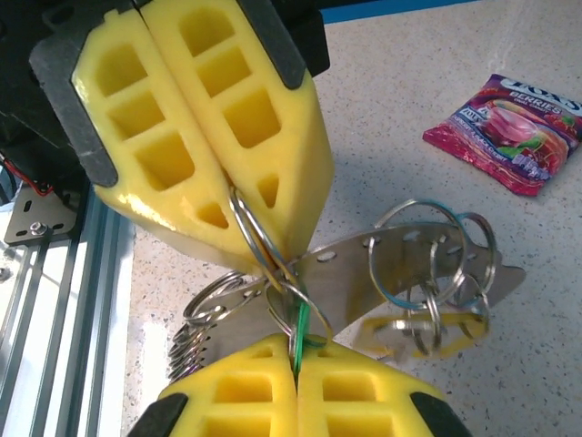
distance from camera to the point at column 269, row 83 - 0.073 meters
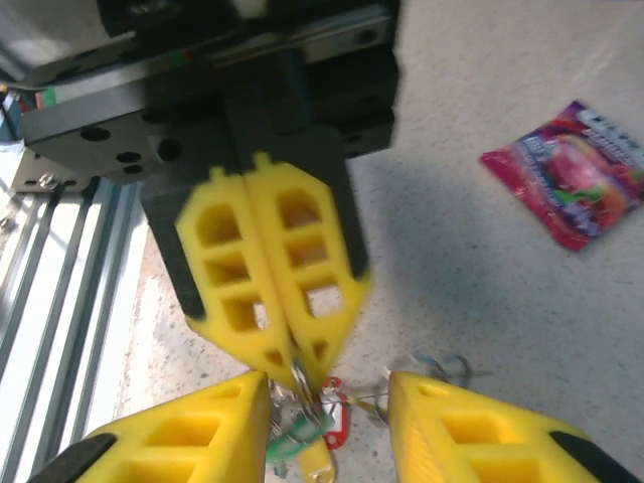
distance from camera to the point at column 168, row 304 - 0.319 meters
